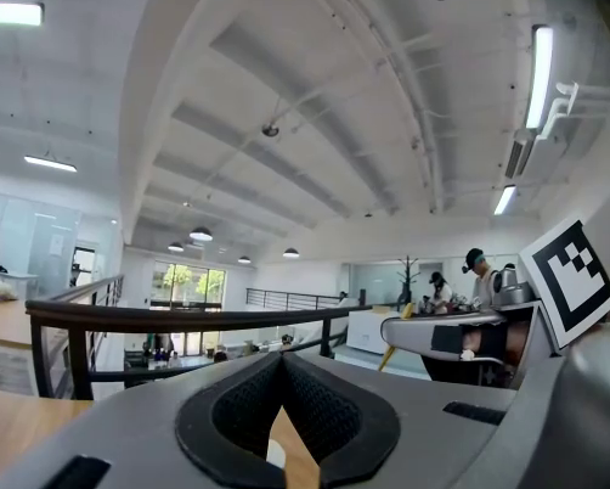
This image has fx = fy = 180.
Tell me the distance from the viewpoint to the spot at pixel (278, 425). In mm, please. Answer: I'd estimate 364mm.
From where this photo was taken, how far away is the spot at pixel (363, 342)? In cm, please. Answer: Depth: 110.5cm.
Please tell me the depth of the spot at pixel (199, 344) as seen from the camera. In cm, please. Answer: About 534.7cm from the camera.
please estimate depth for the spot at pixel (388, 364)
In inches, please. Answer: Estimated at 35.2in.
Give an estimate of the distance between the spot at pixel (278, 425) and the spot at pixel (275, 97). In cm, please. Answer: ~325.4cm
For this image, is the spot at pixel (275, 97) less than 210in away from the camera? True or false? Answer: True
